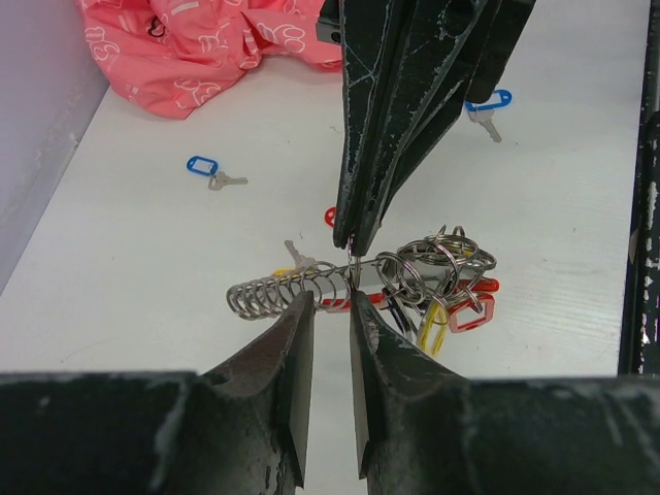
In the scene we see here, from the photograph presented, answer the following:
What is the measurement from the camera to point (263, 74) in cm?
53.8

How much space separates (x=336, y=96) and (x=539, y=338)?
35.0cm

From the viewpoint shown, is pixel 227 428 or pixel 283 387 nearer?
pixel 227 428

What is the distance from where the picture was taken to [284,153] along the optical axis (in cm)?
48.5

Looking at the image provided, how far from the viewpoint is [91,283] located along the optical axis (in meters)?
0.493

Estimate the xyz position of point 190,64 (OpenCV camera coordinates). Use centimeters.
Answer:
(-18.7, -23.4, 51.2)

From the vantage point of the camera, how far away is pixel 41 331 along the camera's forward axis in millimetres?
487

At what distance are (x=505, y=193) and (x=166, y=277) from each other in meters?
0.383

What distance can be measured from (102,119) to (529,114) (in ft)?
1.902

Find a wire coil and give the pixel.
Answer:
(272, 294)

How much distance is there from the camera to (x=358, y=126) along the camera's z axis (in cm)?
12.6

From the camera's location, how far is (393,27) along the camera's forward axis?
0.113 metres

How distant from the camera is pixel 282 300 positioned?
19.5cm

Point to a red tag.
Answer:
[330, 217]

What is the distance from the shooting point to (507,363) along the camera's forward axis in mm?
346

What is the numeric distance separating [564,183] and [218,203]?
14.82 inches

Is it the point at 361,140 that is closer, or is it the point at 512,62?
the point at 361,140

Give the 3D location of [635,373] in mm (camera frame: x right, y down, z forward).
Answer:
(240, 102, 319)

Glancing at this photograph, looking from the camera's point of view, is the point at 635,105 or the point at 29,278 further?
the point at 29,278
